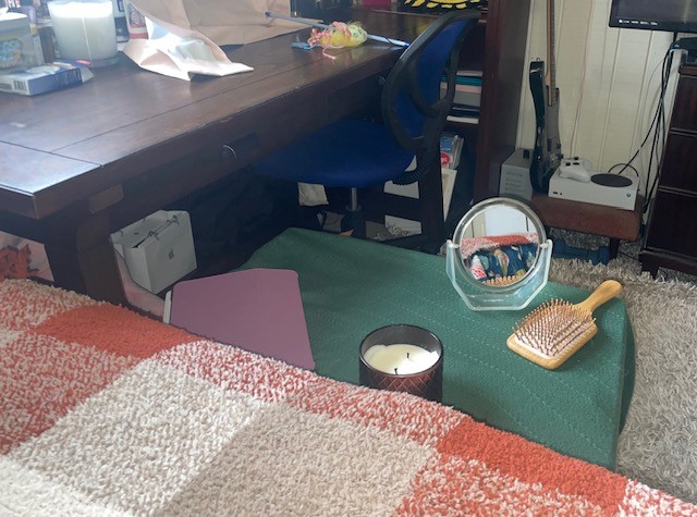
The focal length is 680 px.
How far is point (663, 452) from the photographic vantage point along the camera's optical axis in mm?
1461

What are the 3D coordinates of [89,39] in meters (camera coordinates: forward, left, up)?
(1.38, 0.52, 0.44)

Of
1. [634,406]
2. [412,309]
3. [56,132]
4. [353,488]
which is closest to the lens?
[353,488]

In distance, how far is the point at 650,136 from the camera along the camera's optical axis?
2.33 metres

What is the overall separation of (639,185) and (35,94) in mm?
1970

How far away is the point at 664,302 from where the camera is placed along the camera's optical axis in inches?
78.8

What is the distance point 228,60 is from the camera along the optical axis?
1.43 metres

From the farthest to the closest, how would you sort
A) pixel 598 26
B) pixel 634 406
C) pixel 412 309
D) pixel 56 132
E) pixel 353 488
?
pixel 598 26 → pixel 634 406 → pixel 412 309 → pixel 56 132 → pixel 353 488

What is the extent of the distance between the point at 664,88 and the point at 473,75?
0.62 metres

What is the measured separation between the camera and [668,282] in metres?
2.11

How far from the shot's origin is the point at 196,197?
2049 mm

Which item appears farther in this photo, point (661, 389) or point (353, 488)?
point (661, 389)

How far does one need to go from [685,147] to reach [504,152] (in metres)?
0.61

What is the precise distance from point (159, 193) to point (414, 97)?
0.77 metres

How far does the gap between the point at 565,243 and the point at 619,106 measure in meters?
0.50

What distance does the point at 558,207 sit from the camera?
222 centimetres

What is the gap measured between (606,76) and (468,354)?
1.59 metres

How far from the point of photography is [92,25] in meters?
1.37

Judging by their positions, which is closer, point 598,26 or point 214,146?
point 214,146

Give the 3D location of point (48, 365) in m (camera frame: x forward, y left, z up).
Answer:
(0.63, 0.28, -0.10)

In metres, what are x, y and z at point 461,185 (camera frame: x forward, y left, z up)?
(2.43, -0.40, 0.26)

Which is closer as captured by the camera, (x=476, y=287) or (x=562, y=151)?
(x=476, y=287)

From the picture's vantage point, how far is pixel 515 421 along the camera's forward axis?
0.98 meters
